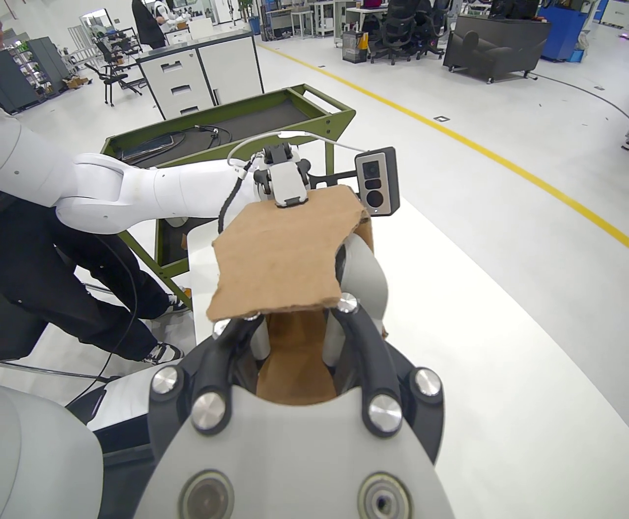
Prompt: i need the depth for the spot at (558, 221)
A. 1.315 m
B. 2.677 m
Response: A

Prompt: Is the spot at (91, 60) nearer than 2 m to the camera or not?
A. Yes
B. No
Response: B

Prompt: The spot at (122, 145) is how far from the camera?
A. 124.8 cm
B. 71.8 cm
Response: B

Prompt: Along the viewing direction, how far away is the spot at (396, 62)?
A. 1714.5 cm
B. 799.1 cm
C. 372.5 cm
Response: C

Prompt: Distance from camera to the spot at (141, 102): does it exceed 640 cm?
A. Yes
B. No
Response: B

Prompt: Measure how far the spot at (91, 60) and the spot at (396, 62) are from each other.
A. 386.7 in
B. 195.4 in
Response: B

